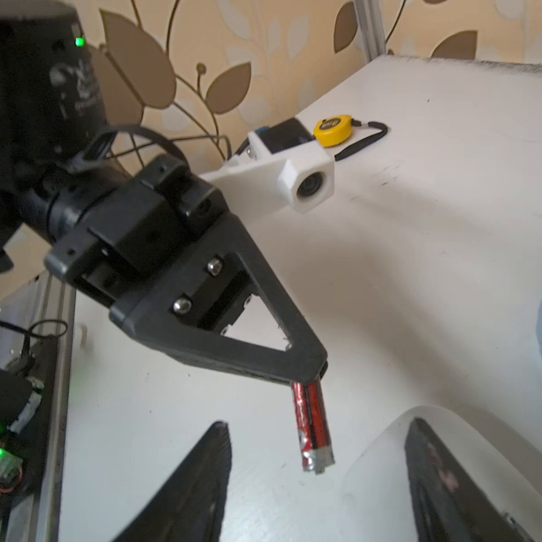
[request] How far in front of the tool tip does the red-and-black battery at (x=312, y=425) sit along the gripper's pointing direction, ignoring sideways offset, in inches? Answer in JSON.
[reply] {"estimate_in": 1}
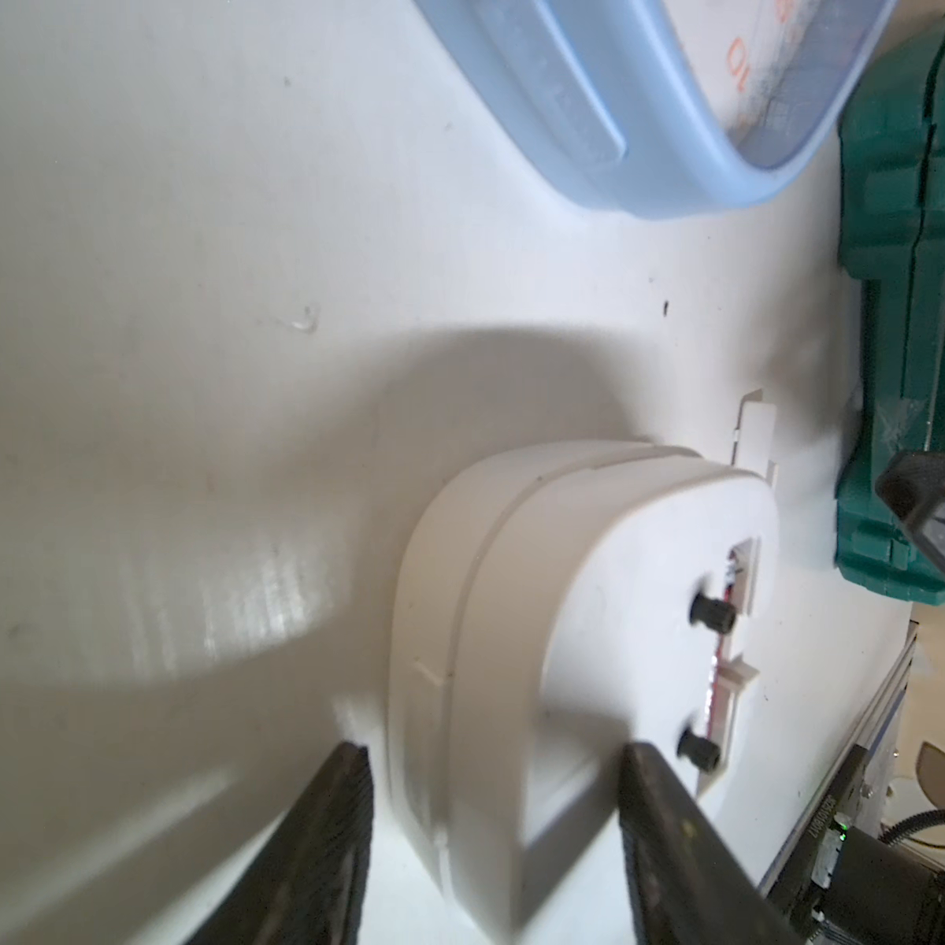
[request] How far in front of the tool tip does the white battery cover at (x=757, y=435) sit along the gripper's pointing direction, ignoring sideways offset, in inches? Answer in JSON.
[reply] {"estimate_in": 5}
